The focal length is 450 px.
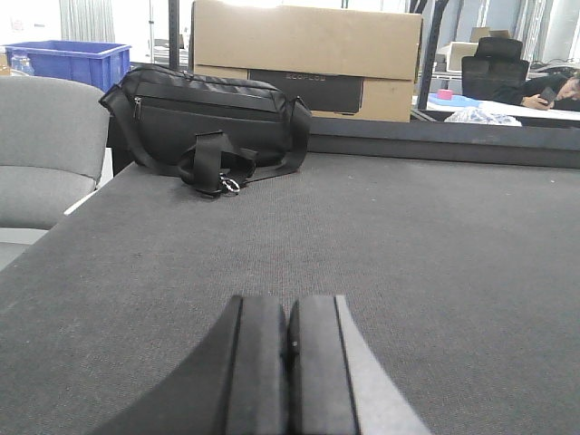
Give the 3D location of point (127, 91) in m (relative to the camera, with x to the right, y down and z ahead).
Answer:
(-0.254, -0.178, 0.757)

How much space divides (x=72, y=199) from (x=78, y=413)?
93.8 centimetres

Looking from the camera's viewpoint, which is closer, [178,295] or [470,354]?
[470,354]

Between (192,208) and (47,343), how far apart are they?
289mm

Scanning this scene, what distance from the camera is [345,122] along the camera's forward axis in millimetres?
903

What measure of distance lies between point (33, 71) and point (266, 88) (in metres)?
0.91

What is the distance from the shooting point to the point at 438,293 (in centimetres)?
43.2

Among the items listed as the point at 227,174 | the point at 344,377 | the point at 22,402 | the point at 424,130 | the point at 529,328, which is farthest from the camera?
the point at 424,130

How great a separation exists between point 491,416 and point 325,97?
2.335ft

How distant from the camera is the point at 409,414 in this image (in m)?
0.07

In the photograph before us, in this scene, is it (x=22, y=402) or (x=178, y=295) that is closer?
(x=22, y=402)

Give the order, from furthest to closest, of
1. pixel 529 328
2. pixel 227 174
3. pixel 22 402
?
1. pixel 227 174
2. pixel 529 328
3. pixel 22 402

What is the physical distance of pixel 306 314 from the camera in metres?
0.10

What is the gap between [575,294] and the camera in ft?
1.47

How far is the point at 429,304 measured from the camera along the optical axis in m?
0.41

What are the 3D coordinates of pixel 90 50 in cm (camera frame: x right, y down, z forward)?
(-71.2, -55.9, 170.7)

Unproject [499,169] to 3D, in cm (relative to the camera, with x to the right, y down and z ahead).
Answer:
(43.9, -5.6, 89.5)

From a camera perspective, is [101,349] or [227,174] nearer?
[101,349]

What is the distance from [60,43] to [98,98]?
756 mm

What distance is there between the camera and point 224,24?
0.87m

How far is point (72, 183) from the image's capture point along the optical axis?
1.12 metres

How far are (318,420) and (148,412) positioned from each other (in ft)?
0.09

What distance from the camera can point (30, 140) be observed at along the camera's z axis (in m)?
1.14
